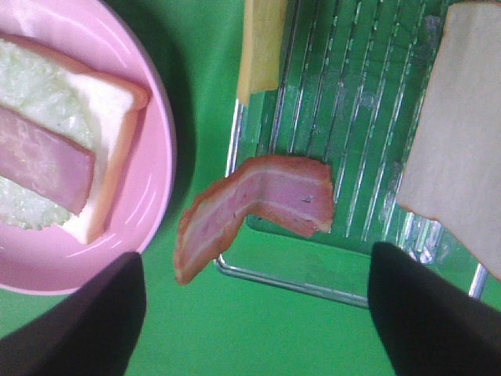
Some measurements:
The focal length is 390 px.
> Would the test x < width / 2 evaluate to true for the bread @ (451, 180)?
no
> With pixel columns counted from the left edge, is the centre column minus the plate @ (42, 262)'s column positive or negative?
positive
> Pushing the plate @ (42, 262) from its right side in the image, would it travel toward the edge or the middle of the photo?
the edge
